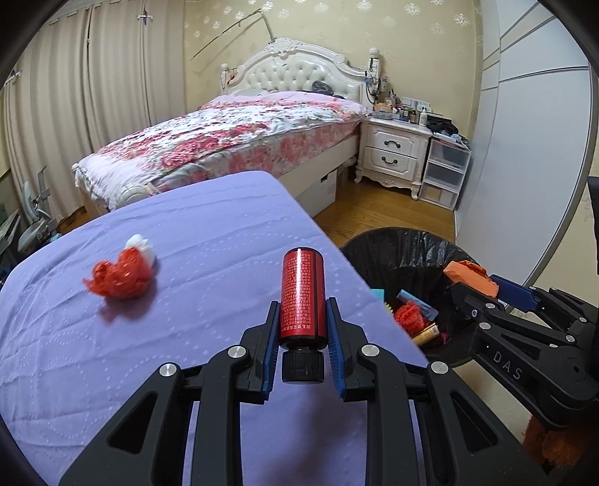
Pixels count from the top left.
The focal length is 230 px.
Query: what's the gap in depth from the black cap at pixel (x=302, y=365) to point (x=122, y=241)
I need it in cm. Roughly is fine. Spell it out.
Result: Seventeen centimetres.
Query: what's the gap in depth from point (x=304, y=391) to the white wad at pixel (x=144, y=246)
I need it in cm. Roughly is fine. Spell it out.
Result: Seven centimetres.
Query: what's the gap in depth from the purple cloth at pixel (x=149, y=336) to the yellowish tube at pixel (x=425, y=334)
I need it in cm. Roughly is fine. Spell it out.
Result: Sixteen centimetres.
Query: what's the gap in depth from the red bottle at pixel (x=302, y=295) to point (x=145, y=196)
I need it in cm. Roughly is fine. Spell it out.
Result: Thirty-two centimetres.
